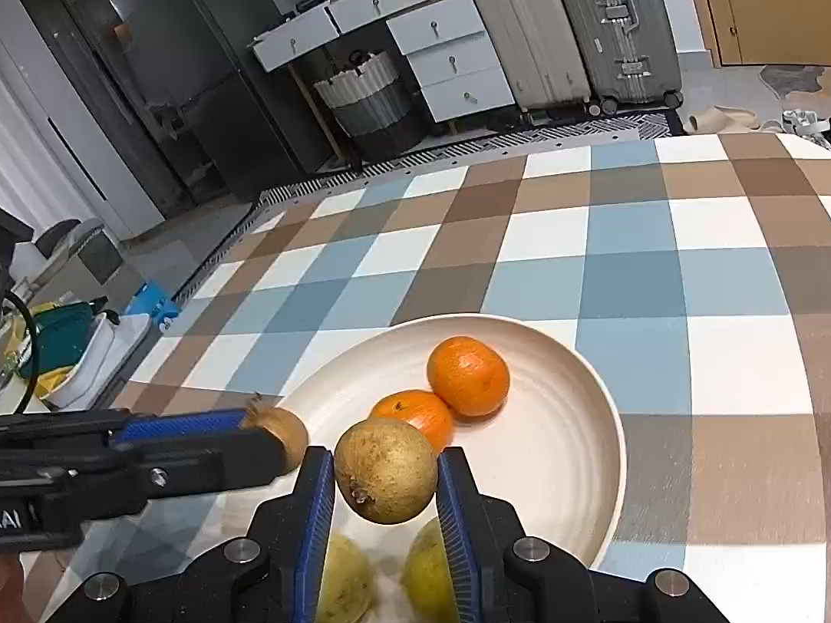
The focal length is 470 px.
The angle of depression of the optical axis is 35°.
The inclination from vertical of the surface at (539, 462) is 87°.
